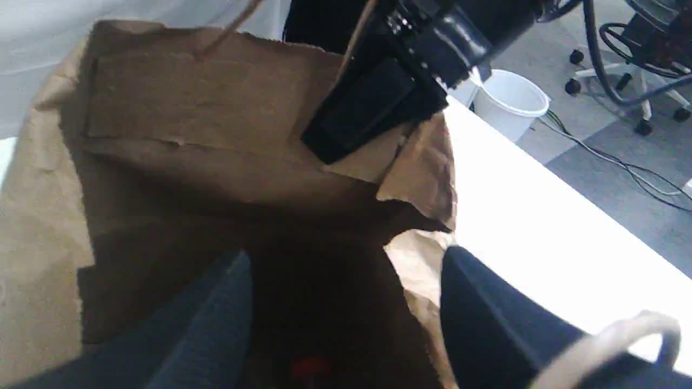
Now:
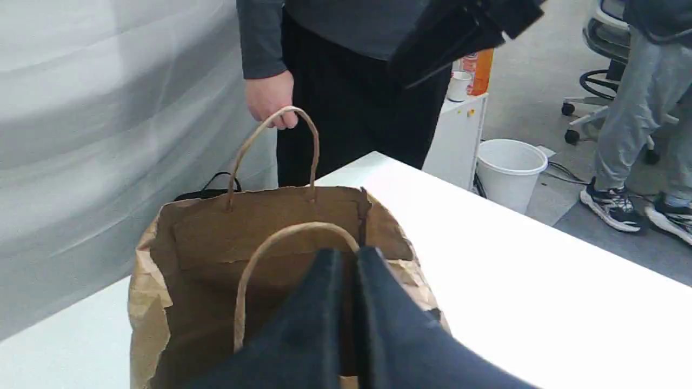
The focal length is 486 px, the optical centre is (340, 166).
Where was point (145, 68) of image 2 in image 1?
out of view
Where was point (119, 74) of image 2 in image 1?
out of view
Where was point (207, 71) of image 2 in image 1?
out of view
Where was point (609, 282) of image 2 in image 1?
[615, 254]
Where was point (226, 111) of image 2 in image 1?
out of view
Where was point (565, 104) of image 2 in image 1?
[576, 51]
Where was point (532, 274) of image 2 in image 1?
[536, 227]
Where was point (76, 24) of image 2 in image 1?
out of view
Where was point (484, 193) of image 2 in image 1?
hidden
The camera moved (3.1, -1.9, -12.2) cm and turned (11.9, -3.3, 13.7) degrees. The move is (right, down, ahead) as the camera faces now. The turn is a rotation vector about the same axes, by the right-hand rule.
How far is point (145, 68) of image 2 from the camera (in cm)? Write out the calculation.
In image 1: out of view, so can't triangulate
Depth by eye ≈ 109.7 cm
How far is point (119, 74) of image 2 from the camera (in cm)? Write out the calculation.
In image 1: out of view, so can't triangulate
Depth by eye ≈ 106.0 cm
